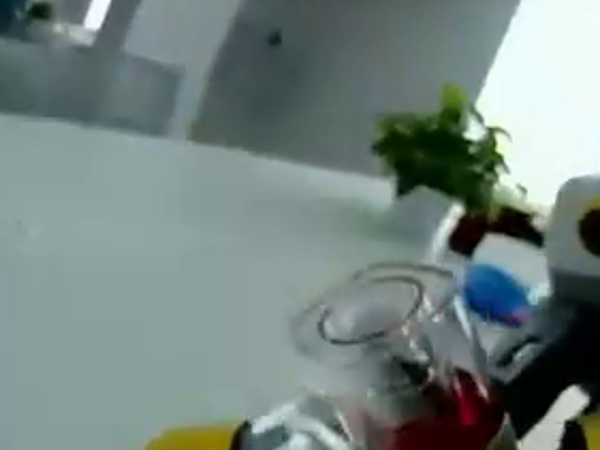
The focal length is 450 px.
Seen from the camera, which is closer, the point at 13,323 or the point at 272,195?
the point at 13,323

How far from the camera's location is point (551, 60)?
2010 mm

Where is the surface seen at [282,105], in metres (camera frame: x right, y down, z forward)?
(-0.132, -0.804, 3.011)

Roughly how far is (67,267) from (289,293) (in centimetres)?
26.6

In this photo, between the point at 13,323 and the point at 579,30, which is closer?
the point at 13,323

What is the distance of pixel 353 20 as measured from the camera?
2.690m

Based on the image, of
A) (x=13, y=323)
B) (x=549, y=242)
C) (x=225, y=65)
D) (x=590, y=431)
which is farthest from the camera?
(x=225, y=65)

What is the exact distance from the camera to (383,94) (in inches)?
101.41

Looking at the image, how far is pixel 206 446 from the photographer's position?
9.6 centimetres

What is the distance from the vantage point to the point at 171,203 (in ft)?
2.306

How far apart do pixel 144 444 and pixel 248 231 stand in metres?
0.471

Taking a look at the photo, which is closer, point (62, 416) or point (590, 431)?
point (590, 431)

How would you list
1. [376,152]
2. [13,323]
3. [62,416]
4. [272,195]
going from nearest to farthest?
[62,416] → [13,323] → [272,195] → [376,152]

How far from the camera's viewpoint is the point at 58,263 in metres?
0.421

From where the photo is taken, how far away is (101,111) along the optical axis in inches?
69.30

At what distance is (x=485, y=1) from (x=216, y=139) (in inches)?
83.94

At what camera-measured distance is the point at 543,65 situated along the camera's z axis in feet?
6.684

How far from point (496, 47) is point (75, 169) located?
7.270 feet

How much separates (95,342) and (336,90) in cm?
262.9

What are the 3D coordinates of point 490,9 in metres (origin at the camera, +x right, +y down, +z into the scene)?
(1.006, -1.224, 2.167)

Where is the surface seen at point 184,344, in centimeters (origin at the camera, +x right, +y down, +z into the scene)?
(-10.4, 10.3, 38.2)

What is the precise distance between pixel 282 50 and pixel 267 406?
3001mm

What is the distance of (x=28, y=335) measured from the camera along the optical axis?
308 millimetres
